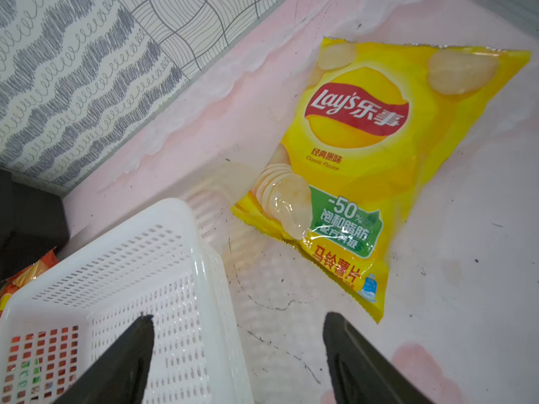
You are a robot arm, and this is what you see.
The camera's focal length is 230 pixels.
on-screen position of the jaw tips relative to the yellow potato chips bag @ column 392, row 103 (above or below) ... below
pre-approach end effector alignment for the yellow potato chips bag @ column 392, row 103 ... right 5.0in, then up 2.7in
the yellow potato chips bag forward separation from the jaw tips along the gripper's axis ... 5.4in
